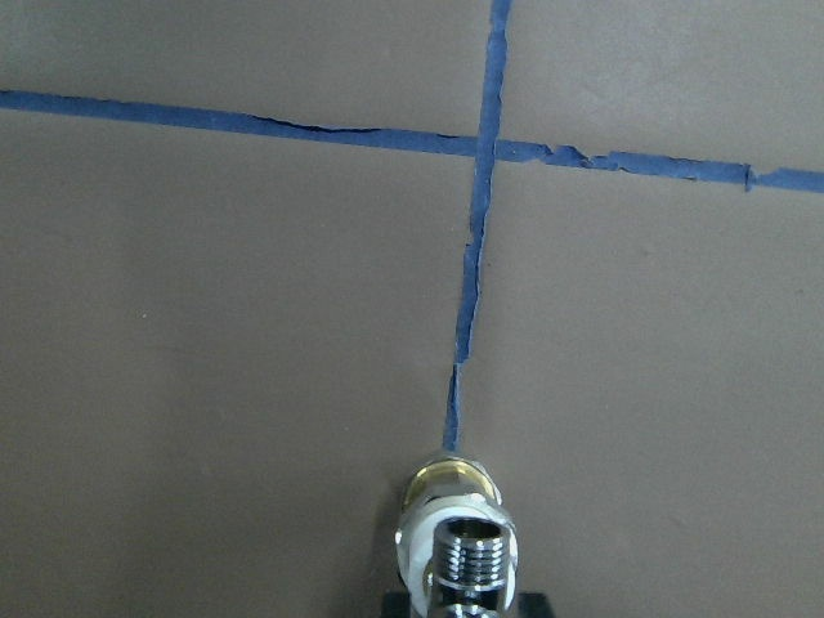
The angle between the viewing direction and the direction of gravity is 4°.
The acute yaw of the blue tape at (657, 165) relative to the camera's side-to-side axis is 6°.
